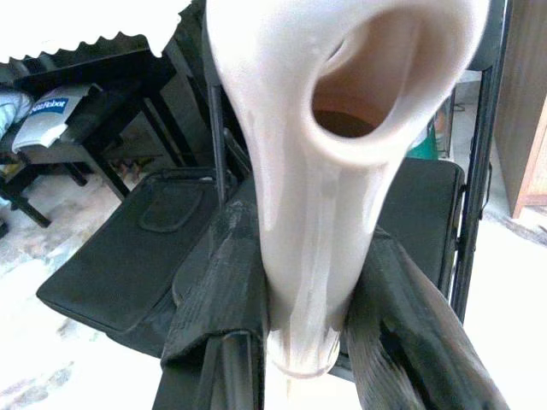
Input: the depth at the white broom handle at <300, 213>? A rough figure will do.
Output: 6 centimetres.
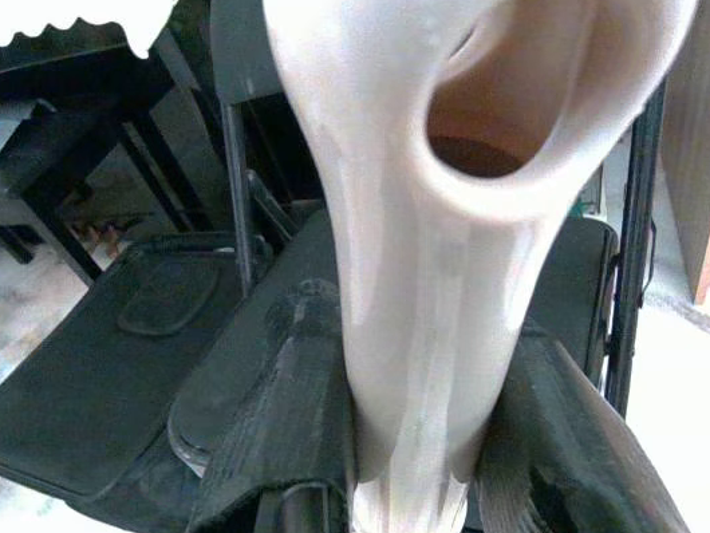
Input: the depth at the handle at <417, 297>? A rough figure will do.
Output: 6 centimetres.
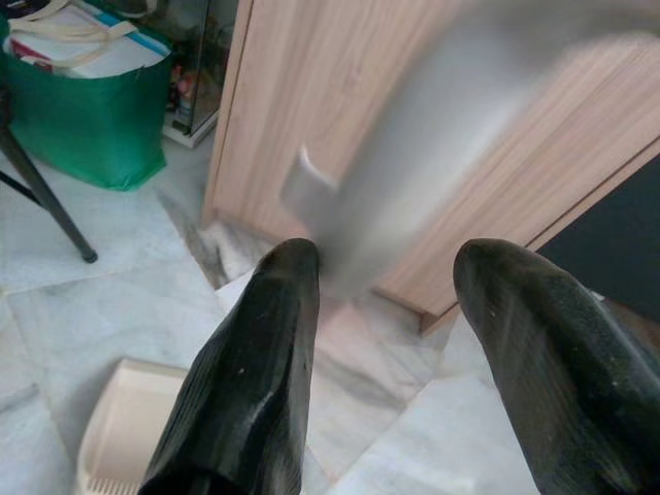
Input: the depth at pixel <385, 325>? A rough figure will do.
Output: 93 centimetres.
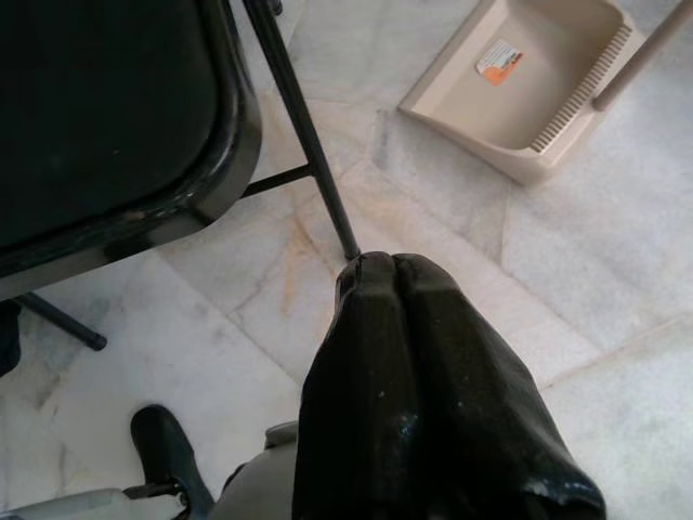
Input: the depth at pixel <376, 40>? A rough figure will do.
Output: 67 centimetres.
